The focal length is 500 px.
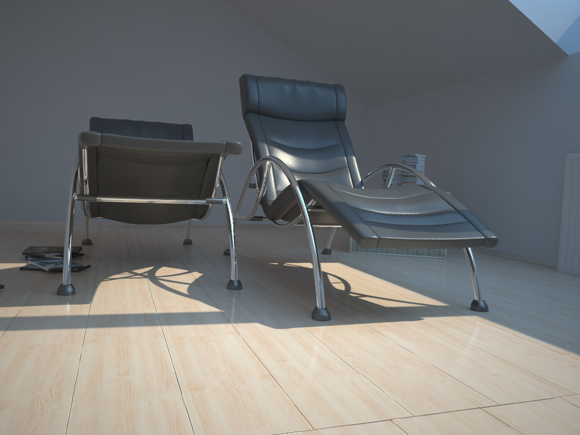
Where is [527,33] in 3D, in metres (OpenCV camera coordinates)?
(1.67, -1.29, 3.53)

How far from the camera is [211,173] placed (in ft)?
8.95

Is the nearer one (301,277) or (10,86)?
(301,277)

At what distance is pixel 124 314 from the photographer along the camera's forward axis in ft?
6.35

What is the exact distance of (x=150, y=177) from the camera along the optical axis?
8.55ft

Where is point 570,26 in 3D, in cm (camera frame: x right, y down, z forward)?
(196, -133, 351)

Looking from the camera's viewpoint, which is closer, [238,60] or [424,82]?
[424,82]

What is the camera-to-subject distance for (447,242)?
1.95 meters

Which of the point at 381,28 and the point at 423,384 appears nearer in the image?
the point at 423,384

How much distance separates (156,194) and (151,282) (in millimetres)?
501

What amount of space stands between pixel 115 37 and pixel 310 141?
9.99 ft

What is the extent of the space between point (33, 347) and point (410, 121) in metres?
4.62

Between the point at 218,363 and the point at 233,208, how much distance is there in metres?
4.37

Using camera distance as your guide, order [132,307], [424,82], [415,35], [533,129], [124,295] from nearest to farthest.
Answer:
[132,307], [124,295], [533,129], [415,35], [424,82]

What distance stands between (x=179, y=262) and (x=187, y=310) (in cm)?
119

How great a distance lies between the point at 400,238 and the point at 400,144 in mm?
3899

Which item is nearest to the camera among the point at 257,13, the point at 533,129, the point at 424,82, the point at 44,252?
the point at 44,252

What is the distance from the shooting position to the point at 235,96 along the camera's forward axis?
568 centimetres

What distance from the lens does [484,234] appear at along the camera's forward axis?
2022mm

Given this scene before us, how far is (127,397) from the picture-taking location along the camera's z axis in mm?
1204

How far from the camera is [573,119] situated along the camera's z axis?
3.47m

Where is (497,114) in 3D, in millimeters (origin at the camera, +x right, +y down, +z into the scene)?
(1721, -852, 4164)

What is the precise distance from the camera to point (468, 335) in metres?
1.84
